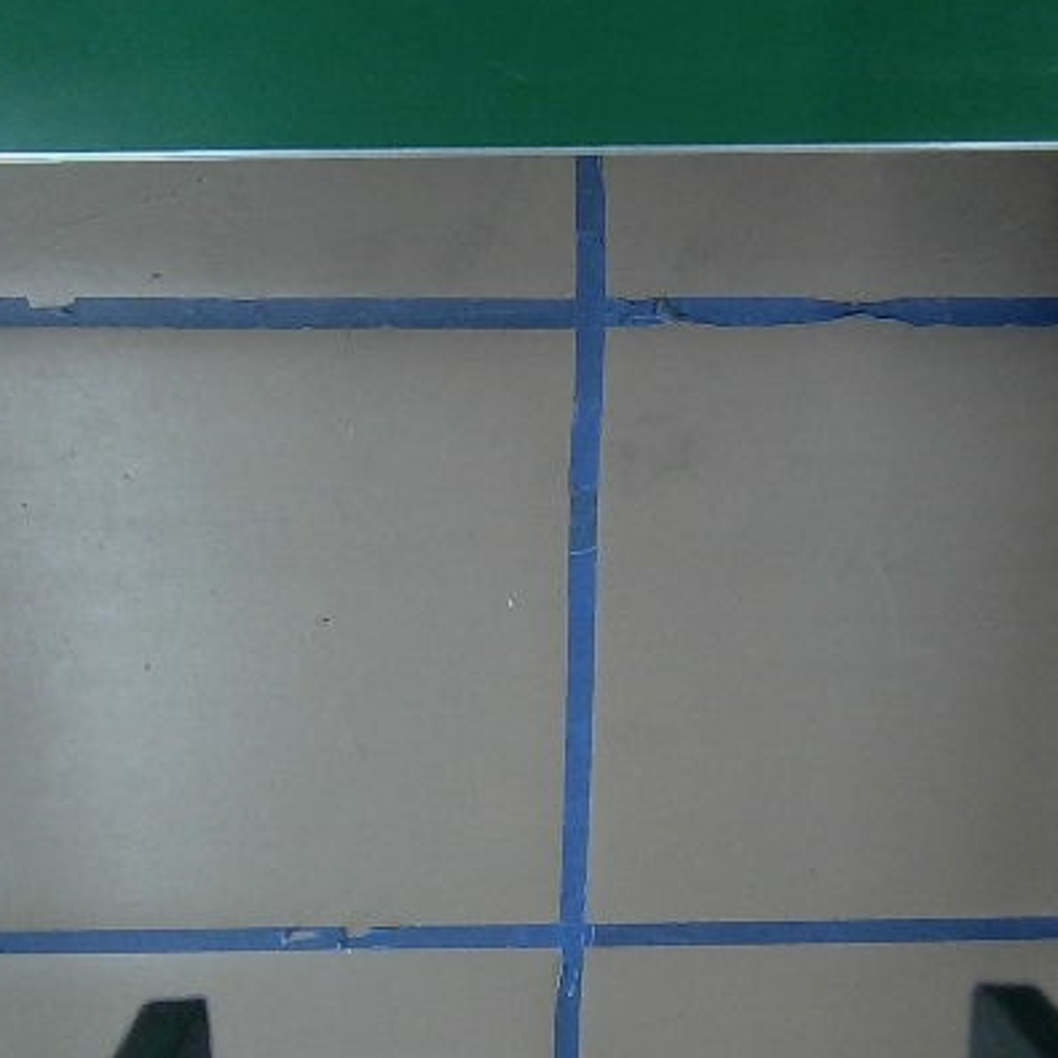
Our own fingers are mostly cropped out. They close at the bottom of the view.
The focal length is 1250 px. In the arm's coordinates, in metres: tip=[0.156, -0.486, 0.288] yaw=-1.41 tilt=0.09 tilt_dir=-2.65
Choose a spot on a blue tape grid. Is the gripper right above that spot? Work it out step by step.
Blue tape grid: pixel (595, 312)
Where the gripper would land: (501, 572)
Gap right in the picture ≈ 0.034 m
Gap up in the picture ≈ 0.092 m
Picture right, in the arm's axes = (cos(yaw), sin(yaw)) = (cos(-1.41), sin(-1.41)) = (0.160, -0.987)
Picture up, in the arm's axes = (-sin(yaw), cos(yaw)) = (0.987, 0.160)
Move = gap right * picture right + gap up * picture up = 0.034 * (0.160, -0.987) + 0.092 * (0.987, 0.160) = (0.096, -0.019) m
Target = tip + move = (0.156, -0.486) + (0.096, -0.019) = (0.252, -0.505) m
Distance to move = sqrt(0.096^2 + (-0.019)^2) = 0.098 m
Lined up (within 0.02 m)? 0.098 >= 0.02, so no
